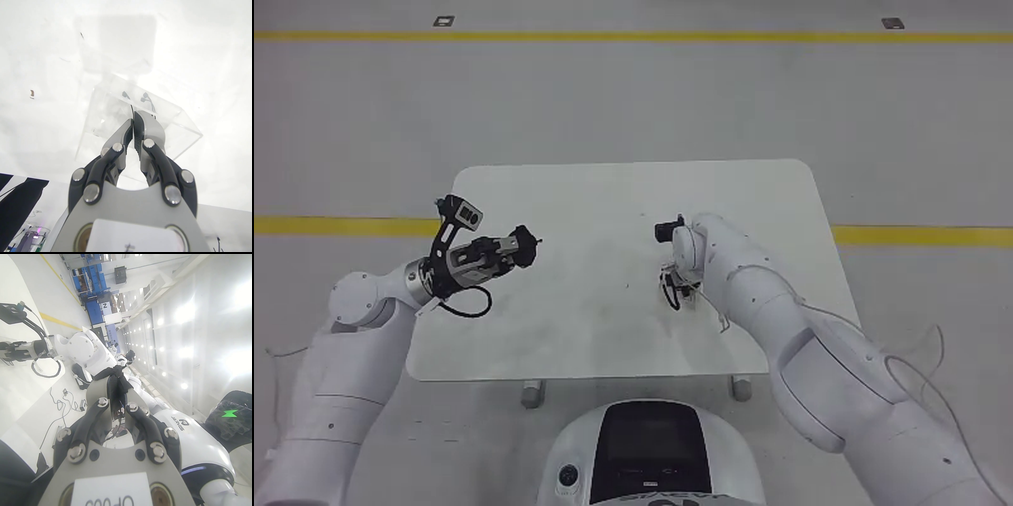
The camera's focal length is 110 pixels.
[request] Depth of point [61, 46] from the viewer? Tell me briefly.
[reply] 9.6 centimetres or so.
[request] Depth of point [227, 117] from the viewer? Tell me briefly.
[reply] 11.8 centimetres or so.
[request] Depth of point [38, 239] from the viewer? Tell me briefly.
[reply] 286.8 centimetres or so.
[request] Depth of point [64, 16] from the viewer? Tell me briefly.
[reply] 8.3 centimetres or so.
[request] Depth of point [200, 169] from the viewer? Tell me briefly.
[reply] 18.2 centimetres or so.
